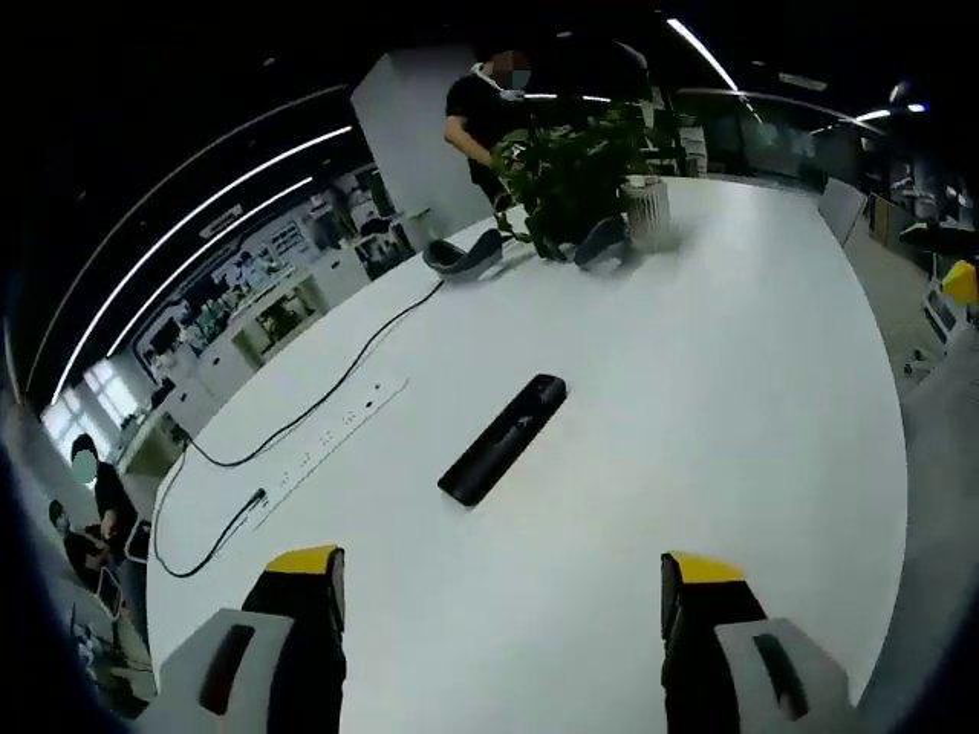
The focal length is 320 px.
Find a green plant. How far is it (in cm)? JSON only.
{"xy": [562, 172], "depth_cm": 45.9}
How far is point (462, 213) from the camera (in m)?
2.44
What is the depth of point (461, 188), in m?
2.27
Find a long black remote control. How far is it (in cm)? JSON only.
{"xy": [470, 477], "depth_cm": 26.5}
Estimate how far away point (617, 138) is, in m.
0.44
